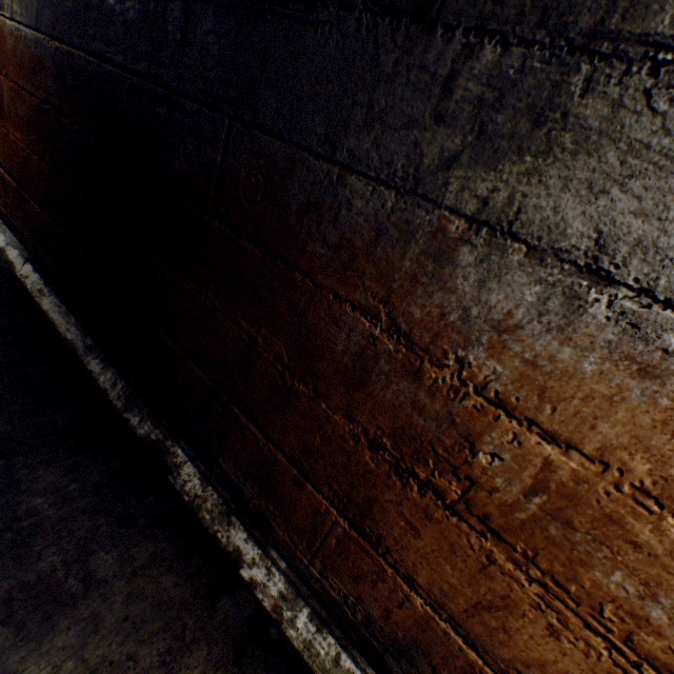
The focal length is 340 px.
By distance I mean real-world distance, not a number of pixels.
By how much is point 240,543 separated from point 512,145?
1.68 m

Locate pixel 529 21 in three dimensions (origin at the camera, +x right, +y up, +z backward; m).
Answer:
(0.37, 0.61, -0.65)

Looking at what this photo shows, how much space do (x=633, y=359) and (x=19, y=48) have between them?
3381 millimetres

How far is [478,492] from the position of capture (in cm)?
86

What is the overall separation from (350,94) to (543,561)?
126 cm

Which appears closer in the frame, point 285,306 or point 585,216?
point 585,216

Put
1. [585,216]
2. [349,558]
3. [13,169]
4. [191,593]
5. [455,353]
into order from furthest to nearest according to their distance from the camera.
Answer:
[13,169]
[191,593]
[349,558]
[455,353]
[585,216]

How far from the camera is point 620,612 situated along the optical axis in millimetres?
726

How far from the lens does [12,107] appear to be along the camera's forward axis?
2281 millimetres

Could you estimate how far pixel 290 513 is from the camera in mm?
1307

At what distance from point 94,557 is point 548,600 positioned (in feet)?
5.05

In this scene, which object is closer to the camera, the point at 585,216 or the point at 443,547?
the point at 585,216

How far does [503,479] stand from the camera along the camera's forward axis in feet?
2.69

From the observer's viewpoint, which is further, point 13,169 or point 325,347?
point 13,169

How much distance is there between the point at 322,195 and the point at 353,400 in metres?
0.62

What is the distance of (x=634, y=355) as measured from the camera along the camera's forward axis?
0.64 m

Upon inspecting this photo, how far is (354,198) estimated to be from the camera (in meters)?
0.93

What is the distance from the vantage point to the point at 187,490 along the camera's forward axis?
1594 millimetres

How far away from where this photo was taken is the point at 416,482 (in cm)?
96

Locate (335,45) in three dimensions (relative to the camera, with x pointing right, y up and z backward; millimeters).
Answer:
(-4, 764, -884)

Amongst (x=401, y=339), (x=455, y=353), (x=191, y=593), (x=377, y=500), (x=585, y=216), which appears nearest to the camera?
(x=585, y=216)

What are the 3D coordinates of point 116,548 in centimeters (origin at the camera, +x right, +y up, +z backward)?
(-88, -85, -135)

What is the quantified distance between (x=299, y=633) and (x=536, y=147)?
1.71 m
